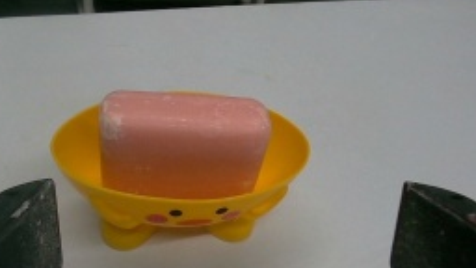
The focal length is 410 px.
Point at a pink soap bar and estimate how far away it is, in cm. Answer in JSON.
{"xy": [183, 140], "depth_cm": 17.6}
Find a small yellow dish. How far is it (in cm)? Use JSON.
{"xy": [134, 214], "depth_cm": 18.3}
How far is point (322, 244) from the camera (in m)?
0.24
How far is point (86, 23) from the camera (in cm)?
36.3
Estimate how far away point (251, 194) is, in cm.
18.1
